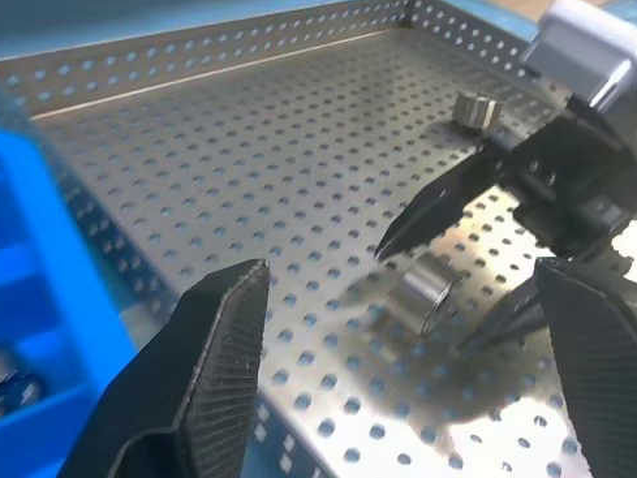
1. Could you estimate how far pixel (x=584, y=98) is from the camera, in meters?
Pixel (x=584, y=98) sits about 0.177 meters away.
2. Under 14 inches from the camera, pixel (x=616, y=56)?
Yes
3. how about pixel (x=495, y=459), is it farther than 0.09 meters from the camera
Yes
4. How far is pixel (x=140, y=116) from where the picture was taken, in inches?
It's roughly 13.4 inches from the lens.
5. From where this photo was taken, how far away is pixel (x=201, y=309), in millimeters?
About 79 millimeters from the camera.
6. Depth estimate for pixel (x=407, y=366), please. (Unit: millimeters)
That's 233 millimeters.
